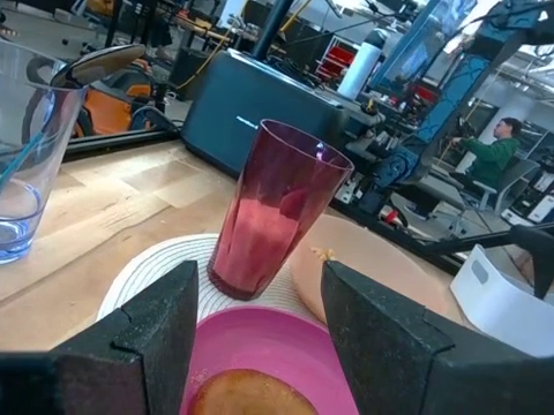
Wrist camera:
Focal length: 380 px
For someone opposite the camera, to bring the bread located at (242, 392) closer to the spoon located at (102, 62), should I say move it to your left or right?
right
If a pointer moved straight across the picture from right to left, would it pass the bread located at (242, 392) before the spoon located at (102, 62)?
yes
